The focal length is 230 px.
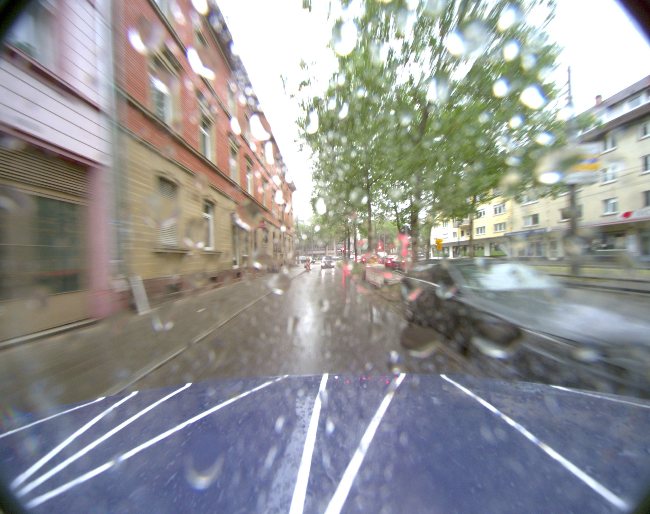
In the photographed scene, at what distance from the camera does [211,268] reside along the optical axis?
32.4 ft

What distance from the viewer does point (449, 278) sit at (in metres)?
3.78

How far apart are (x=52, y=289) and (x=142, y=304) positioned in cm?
181

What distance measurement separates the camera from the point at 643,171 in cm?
1802

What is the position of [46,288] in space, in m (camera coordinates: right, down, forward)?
(-5.12, 0.54, 4.18)

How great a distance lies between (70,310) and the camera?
4545mm

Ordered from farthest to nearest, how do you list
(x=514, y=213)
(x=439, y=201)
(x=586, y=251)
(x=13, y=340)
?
(x=514, y=213) → (x=586, y=251) → (x=439, y=201) → (x=13, y=340)

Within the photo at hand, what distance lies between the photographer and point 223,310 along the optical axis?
23.0ft

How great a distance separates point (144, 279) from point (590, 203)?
112 ft

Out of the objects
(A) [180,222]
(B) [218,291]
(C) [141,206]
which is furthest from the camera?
(B) [218,291]

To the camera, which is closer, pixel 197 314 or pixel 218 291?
pixel 197 314

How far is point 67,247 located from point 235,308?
4043 mm

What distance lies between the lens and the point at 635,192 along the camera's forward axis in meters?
18.4

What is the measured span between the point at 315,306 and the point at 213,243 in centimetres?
574

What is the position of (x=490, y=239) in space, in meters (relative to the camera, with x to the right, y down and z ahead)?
(23.67, -2.94, 33.00)

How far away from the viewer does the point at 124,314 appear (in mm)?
5427

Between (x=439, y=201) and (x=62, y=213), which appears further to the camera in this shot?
(x=439, y=201)

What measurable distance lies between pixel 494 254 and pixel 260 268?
34.7 metres

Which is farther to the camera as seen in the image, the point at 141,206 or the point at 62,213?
the point at 141,206

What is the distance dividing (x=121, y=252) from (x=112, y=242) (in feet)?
0.91

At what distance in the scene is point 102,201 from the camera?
199 inches

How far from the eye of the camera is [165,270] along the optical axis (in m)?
7.03

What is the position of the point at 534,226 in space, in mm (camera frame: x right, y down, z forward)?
(25093, -3977, 27460)
